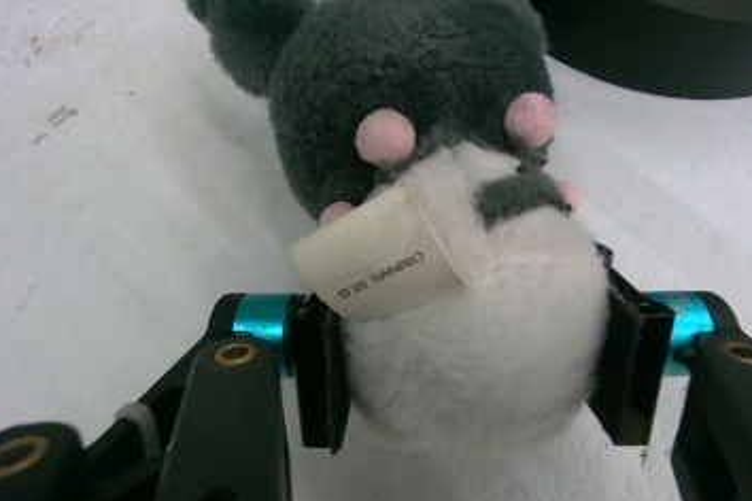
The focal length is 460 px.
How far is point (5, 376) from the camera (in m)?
0.113
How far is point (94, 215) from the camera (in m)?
0.129
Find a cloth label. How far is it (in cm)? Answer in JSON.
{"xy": [379, 272], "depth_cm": 6.6}
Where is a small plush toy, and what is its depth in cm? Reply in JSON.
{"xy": [438, 213], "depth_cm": 6.3}
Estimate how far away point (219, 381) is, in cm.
6.3
